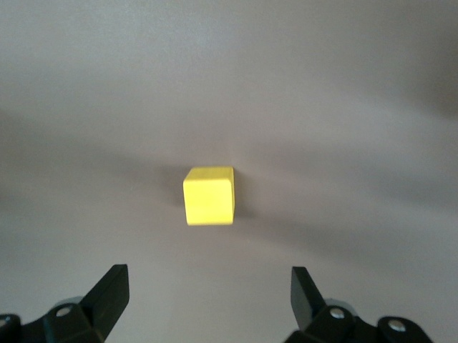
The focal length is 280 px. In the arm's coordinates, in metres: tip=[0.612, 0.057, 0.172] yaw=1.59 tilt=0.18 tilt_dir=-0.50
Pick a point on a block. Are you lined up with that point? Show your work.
Block: pixel (209, 195)
Spot straight below the gripper: (229, 198)
Offset right in the picture ≈ -0.020 m
Offset up in the picture ≈ 0.003 m
Picture right, in the arm's axes = (cos(yaw), sin(yaw)) = (cos(1.59), sin(1.59)) = (-0.019, 1.000)
Picture up, in the arm's axes = (-sin(yaw), cos(yaw)) = (-1.000, -0.019)
Move = offset right × picture right + offset up × picture up = -0.020 × (-0.019, 1.000) + 0.003 × (-1.000, -0.019) = (-0.003, -0.020) m
New position = tip + move = (0.612, 0.057) + (-0.003, -0.020) = (0.609, 0.037) m
Distance to move = √((-0.003)² + (-0.020)²) = 0.02022 m
Lined up (within 0.02 m)? 0.02022 ≥ 0.02, so no
